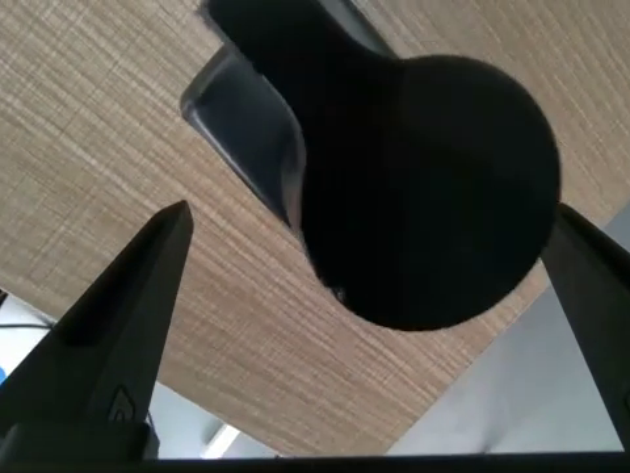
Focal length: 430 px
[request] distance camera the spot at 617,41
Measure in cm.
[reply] 19.7 centimeters
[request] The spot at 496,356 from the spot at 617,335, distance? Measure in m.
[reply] 1.201 meters
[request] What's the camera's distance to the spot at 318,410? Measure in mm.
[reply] 223 millimeters
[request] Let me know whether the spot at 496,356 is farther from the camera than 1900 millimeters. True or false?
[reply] False
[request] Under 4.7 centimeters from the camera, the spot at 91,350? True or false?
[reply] False
